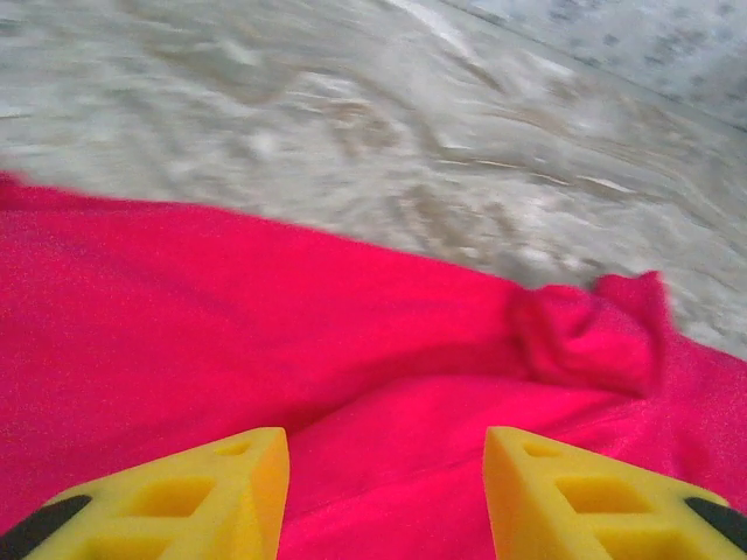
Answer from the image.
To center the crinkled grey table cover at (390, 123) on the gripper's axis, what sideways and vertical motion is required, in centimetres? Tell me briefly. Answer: Go 0.4 centimetres right and 3.2 centimetres up.
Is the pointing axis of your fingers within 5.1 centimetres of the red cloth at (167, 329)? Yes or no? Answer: No
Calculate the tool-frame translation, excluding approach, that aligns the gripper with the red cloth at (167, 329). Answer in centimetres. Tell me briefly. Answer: You'd move 10.8 centimetres left and 4.8 centimetres down.
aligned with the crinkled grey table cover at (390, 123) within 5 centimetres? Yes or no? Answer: Yes
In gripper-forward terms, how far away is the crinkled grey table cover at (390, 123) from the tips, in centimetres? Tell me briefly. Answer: 28.2 centimetres in the pointing direction.
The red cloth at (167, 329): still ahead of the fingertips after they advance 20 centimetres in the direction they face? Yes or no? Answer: No
